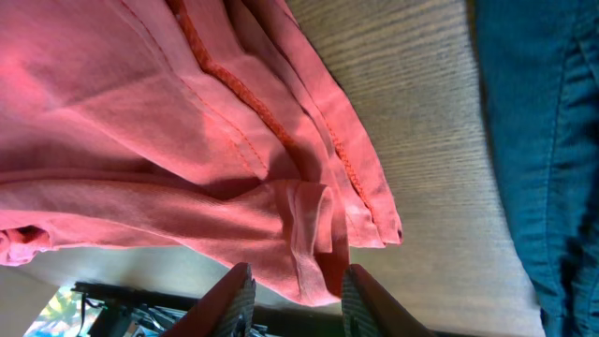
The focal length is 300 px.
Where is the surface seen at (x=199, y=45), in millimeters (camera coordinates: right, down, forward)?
(-30, -38, 93)

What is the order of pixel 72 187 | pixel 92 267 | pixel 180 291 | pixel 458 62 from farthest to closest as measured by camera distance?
1. pixel 92 267
2. pixel 180 291
3. pixel 72 187
4. pixel 458 62

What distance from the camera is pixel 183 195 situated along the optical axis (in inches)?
5.66

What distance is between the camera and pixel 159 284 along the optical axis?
0.472m

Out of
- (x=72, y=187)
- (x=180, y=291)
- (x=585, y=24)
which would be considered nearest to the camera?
(x=585, y=24)

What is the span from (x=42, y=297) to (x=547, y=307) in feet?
4.128

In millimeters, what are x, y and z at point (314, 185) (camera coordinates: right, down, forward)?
(7, 7, 116)

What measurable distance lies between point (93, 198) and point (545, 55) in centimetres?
19.8

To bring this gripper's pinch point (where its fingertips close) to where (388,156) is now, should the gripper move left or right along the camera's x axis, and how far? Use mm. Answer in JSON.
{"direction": "right", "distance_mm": 39}

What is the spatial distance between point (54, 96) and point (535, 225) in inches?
8.11

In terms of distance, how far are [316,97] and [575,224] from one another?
109 millimetres

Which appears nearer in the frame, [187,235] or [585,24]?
[585,24]

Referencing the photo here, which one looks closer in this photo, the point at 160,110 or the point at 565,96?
the point at 565,96

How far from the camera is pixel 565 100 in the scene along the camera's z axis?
0.276 feet

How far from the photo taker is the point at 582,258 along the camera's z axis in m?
0.124

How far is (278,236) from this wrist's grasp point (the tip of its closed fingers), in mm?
43

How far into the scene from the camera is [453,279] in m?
0.195

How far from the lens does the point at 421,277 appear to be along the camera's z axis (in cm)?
20.5

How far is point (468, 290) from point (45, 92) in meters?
0.258

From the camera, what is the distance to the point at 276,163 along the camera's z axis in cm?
12.5

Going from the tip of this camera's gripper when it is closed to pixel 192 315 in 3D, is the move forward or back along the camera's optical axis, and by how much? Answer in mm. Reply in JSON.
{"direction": "back", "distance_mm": 34}

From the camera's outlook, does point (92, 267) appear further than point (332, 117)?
Yes

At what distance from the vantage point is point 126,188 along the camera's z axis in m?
0.153

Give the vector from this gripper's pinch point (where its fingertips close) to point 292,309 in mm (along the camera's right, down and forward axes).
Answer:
(-5, 132, 262)

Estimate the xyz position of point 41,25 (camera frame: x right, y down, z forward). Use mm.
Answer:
(-90, -50, 106)

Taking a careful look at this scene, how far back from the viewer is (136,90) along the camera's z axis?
113mm

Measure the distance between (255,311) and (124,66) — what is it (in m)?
0.371
